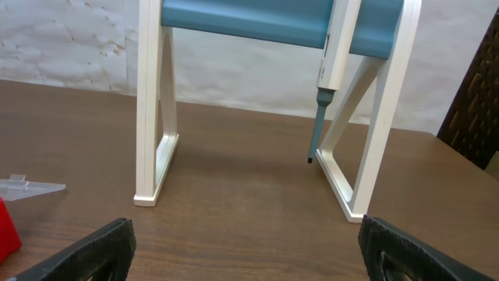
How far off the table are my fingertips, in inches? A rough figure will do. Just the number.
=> 7
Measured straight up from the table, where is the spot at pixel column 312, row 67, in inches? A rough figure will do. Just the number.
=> 5
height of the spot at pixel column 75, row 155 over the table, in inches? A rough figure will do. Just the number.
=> 0
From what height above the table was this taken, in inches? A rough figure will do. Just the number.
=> 10
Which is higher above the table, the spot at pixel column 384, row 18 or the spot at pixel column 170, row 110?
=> spot at pixel column 384, row 18
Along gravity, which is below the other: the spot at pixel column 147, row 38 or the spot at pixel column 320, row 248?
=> spot at pixel column 320, row 248
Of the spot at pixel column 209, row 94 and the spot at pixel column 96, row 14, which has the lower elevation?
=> spot at pixel column 209, row 94
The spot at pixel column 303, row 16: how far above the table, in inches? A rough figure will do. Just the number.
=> 9
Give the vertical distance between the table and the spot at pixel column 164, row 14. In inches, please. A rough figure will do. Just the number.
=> 9
